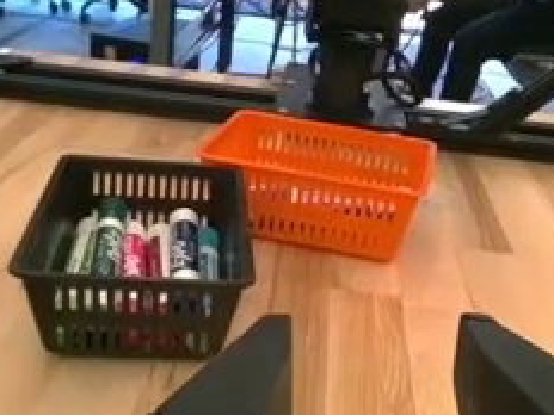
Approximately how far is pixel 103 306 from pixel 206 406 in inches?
11.99

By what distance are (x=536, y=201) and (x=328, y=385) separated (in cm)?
33.5

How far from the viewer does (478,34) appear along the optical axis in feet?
7.894

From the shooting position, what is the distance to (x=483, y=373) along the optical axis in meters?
0.091

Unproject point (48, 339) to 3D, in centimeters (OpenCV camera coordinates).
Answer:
(-11.0, 6.5, 37.9)

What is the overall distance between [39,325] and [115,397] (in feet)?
0.167

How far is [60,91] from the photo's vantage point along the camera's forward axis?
2.503ft

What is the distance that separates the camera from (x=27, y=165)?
610 mm

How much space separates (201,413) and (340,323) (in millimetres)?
372

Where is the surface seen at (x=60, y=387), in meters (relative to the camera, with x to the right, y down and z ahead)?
(-0.101, 0.085, 0.365)

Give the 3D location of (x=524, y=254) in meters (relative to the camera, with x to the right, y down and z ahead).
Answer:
(0.177, 0.033, 0.545)

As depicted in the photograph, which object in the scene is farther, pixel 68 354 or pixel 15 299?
pixel 15 299

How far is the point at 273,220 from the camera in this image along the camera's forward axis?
1.709 ft

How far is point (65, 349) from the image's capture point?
0.383 meters

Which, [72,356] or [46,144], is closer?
[72,356]

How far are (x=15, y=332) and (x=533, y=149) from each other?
1.725 feet

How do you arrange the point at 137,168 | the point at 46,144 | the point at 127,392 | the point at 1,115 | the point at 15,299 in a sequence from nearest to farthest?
the point at 127,392
the point at 15,299
the point at 137,168
the point at 46,144
the point at 1,115

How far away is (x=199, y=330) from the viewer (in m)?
0.382

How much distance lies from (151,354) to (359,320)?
122 mm

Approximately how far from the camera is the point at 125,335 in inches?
15.01

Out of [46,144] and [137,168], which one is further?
[46,144]

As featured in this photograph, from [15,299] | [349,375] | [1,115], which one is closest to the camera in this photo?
[349,375]

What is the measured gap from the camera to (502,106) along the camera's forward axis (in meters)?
0.733
